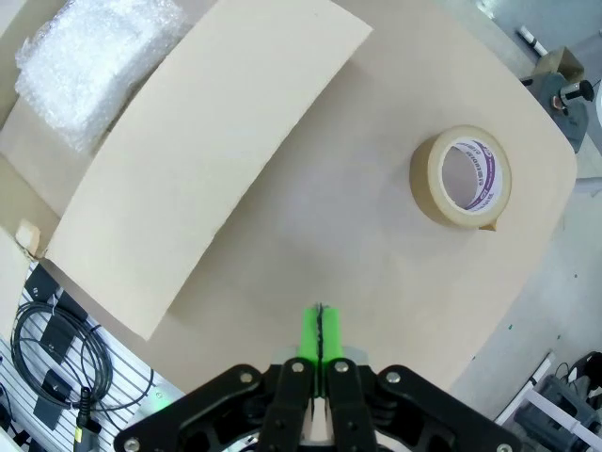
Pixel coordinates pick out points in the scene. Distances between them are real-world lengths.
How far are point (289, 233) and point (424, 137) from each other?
19.2cm

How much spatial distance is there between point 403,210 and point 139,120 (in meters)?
0.284

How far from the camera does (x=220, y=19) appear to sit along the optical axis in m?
0.240

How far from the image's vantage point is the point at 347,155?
1.178ft

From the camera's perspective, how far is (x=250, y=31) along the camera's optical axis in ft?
0.791

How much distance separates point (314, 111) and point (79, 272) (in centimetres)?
28.8

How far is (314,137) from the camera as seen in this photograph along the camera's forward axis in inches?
14.00

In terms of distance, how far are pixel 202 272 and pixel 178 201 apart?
130 millimetres

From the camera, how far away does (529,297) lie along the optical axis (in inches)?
50.61

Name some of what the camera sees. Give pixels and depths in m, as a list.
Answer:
- clocks [88, 67]: 0.269 m
- tape [461, 176]: 0.368 m

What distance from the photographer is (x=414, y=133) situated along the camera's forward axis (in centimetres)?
36.2

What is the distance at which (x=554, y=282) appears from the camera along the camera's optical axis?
1295 millimetres

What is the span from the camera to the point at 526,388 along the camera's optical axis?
129.3cm

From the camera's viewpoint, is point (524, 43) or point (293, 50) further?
point (524, 43)

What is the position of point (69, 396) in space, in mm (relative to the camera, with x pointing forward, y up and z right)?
(481, -314, -449)

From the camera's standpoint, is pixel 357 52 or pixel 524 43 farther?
pixel 524 43

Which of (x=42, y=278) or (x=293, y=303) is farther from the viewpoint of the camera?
(x=42, y=278)

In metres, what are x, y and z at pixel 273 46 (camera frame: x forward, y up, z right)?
(0.242, 0.152, -0.023)
